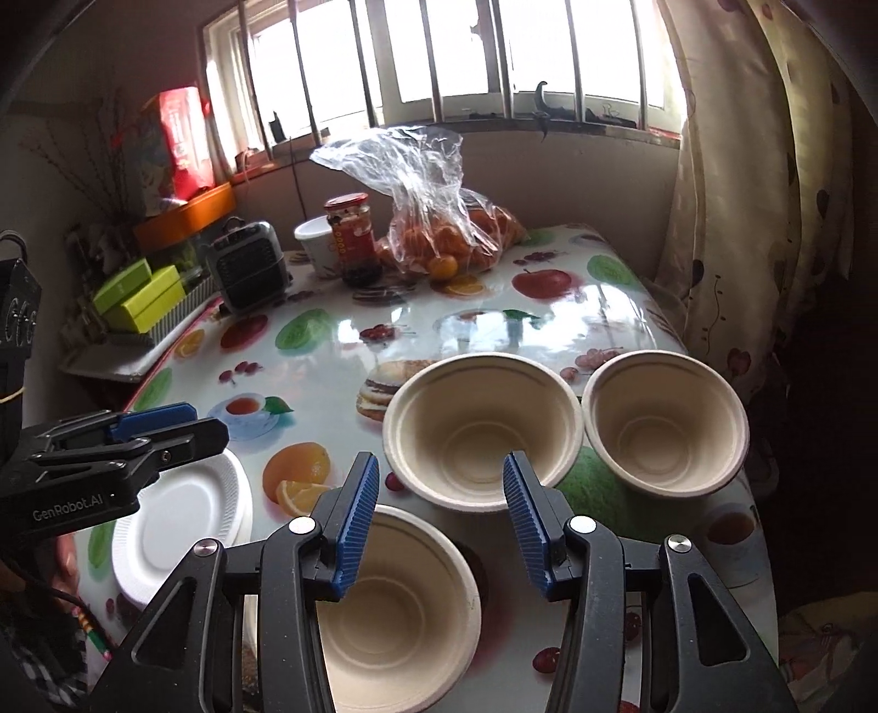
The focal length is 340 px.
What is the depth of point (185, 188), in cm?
53.4
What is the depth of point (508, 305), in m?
0.402
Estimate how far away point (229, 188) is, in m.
0.630
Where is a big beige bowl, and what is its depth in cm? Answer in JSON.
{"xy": [452, 424], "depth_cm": 26.4}
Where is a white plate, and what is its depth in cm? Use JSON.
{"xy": [206, 498], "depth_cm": 23.7}
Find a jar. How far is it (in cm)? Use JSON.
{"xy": [349, 214], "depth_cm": 41.9}
